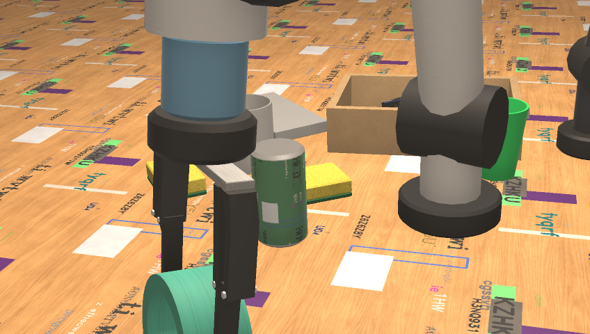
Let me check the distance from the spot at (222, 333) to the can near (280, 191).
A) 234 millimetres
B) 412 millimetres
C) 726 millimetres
B
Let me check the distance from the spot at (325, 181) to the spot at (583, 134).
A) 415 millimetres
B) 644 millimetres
A
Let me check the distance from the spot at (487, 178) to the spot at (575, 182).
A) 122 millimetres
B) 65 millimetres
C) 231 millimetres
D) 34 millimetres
A
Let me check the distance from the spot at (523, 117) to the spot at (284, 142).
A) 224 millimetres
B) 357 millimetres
B
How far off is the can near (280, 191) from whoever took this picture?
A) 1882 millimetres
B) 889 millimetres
B
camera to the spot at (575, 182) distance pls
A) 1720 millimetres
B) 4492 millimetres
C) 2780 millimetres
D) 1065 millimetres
D
